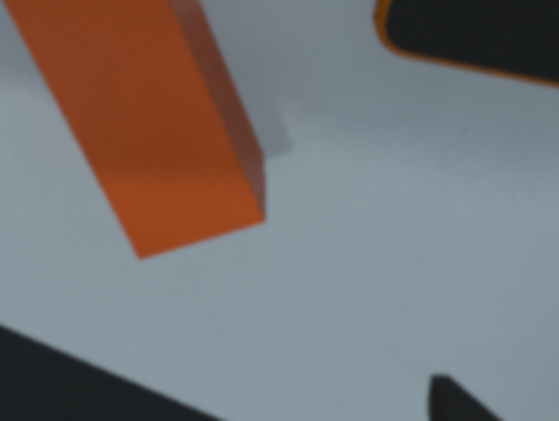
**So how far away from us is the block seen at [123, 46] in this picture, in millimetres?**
201

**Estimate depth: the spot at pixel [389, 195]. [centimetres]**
26.3

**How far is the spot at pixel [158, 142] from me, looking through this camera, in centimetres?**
21.5

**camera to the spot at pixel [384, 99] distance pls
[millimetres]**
246

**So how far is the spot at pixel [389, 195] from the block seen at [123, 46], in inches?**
3.7

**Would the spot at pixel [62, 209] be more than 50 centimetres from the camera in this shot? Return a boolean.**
False

